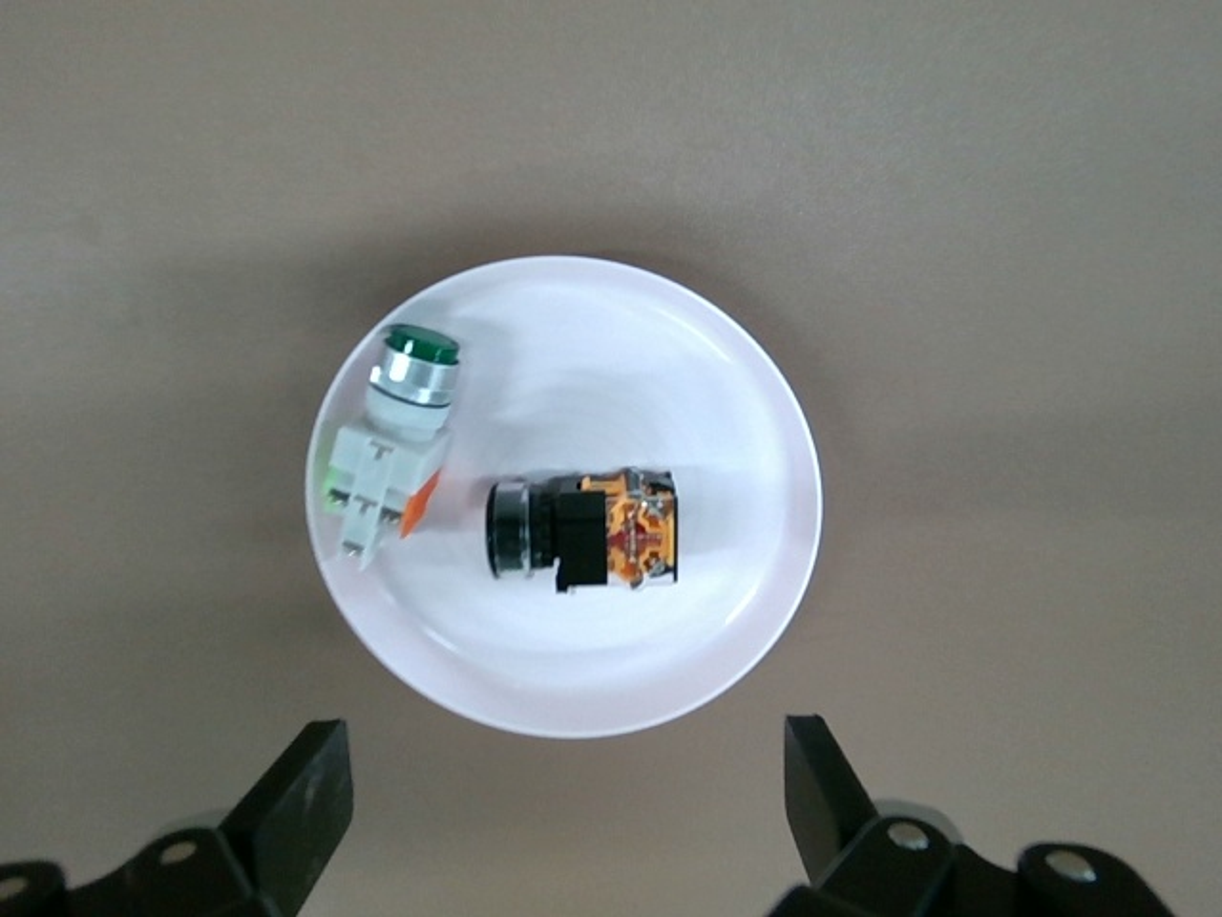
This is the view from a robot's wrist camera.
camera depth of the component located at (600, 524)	10 inches.
